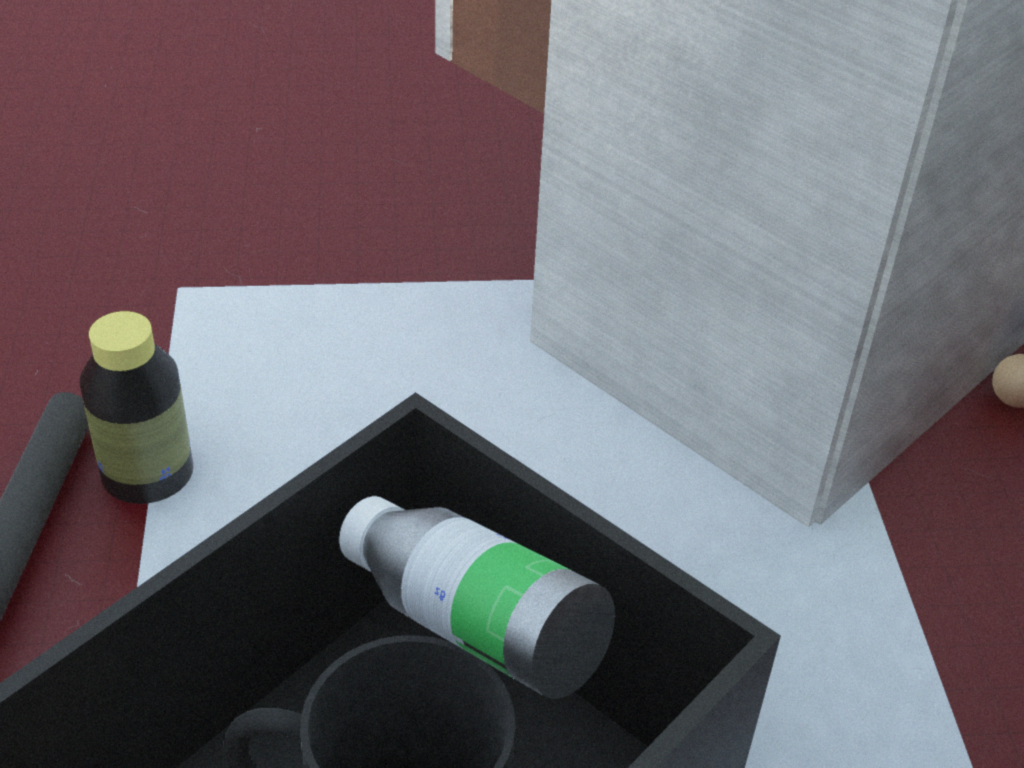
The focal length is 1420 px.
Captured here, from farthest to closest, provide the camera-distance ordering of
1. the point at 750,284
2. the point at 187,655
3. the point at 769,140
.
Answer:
the point at 750,284 > the point at 769,140 > the point at 187,655

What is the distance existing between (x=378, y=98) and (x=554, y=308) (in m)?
0.31

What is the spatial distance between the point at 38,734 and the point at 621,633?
242 mm

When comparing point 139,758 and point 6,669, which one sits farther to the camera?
point 6,669

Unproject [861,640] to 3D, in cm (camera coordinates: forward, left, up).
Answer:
(70.7, -17.3, -12.7)

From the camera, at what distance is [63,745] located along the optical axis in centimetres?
56.3

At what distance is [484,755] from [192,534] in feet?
0.73

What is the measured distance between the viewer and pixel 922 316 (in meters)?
0.71

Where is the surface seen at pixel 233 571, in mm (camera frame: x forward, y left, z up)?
(595, 116, -78)

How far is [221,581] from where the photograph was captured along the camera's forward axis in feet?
1.94

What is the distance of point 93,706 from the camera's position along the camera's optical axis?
0.57 meters

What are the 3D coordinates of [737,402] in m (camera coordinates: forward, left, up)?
(0.753, -0.119, -0.010)

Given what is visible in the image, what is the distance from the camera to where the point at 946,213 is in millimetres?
659

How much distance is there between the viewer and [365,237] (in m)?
0.93

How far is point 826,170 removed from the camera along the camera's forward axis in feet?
2.08

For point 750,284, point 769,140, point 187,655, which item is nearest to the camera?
point 187,655

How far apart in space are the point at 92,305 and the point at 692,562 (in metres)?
0.40

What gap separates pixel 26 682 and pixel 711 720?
0.26 m

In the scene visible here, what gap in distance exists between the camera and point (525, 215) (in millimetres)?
958

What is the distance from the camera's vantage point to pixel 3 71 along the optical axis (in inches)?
41.93

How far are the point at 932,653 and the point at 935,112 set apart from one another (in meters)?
0.27

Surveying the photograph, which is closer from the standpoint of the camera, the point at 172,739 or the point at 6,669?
the point at 172,739
